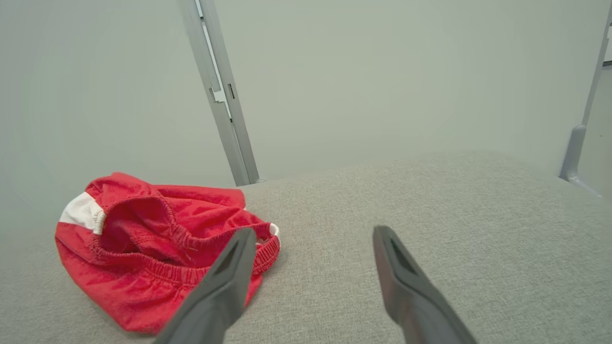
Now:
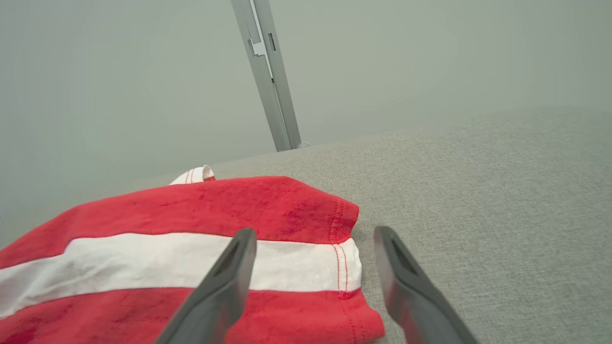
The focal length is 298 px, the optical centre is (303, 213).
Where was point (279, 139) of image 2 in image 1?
[239, 176]
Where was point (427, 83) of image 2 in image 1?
[366, 129]
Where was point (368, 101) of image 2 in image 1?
[318, 143]
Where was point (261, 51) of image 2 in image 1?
[221, 98]
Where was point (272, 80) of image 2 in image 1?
[231, 120]
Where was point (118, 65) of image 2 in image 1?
[83, 106]
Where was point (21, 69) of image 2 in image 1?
out of view
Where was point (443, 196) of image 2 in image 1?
[363, 220]
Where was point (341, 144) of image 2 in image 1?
[289, 180]
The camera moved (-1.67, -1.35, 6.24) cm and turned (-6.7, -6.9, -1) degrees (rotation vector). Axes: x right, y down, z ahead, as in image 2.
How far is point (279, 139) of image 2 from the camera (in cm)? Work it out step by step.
Match in image 1: (239, 176)
Lens distortion: small
Without the rotation = (239, 176) rotated by (6.7, 6.9, 1) degrees = (276, 140)
Parallax in x = 276 - 279 = -3 px, too small to triangulate
Depth: about 77.4 cm
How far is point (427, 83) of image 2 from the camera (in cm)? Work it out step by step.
Match in image 1: (366, 129)
Lens distortion: small
Without the rotation = (366, 129) rotated by (6.7, 6.9, 1) degrees = (410, 88)
Parallax in x = 410 - 427 = -17 px
Pixels from centre = 410 - 303 = 107 px
Depth = (focal length * move right - pixels from centre * move ahead) / parallax = (298 * (-1.67) - 107 * 6.24) / (-17) = (-497.66 - 667.68) / (-17) = -1165.34 / (-17) = 68.5 cm
